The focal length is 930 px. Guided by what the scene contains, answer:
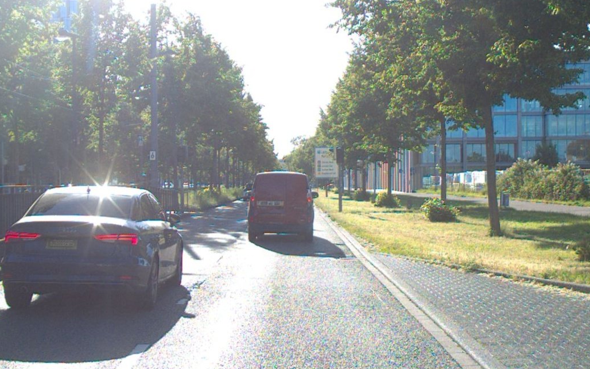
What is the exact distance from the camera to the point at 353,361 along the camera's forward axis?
8.13 m

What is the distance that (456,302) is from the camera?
1186 cm

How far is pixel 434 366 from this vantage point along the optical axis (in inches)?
314

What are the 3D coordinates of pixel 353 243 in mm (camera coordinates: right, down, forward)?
(1577, 1514, 25091)

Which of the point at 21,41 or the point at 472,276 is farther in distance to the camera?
the point at 21,41

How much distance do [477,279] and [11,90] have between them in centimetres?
4548

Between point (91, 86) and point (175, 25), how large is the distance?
20610 mm

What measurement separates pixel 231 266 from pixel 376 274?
3022mm

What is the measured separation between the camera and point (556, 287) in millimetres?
12778

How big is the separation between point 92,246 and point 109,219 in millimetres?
551

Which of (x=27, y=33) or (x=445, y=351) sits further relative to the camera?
(x=27, y=33)

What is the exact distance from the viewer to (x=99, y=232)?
9863mm

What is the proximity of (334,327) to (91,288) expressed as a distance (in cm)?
262

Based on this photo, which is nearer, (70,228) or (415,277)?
(70,228)

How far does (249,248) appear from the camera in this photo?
75.3 feet

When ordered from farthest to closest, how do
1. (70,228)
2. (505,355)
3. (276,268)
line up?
(276,268) → (70,228) → (505,355)

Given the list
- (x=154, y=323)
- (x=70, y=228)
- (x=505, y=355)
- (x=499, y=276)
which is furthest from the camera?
(x=499, y=276)

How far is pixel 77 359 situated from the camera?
8.25 meters

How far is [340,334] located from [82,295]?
2714mm

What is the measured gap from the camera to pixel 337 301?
12468 mm

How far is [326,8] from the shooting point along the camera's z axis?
28.7m

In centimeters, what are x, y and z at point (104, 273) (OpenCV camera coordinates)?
(-199, 88, 974)

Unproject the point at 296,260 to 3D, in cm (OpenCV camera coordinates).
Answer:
(4, 152, 1936)
